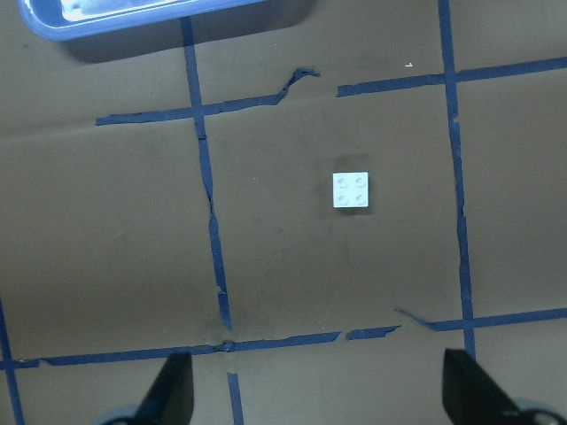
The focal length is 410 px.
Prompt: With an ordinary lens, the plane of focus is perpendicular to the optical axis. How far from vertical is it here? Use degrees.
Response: 83°

